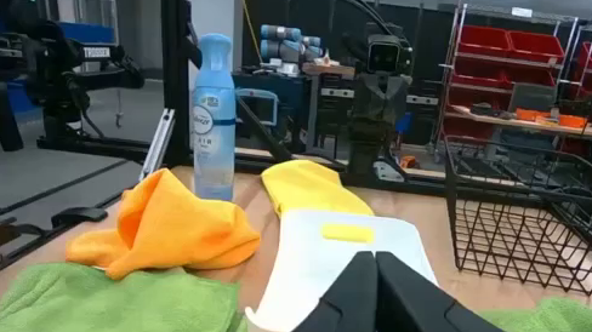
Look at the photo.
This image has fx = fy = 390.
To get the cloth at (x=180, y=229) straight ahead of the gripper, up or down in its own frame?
Down.
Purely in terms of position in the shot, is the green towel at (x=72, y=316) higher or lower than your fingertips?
Lower.
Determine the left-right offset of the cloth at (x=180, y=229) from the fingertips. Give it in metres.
Left: 0.17 m.
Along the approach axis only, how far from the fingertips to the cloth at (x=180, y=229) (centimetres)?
25 cm.
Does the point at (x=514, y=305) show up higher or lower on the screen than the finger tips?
Lower.
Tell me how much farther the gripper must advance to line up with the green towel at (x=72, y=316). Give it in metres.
0.16 m.
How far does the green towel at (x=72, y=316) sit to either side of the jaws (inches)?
Left: 9 in.
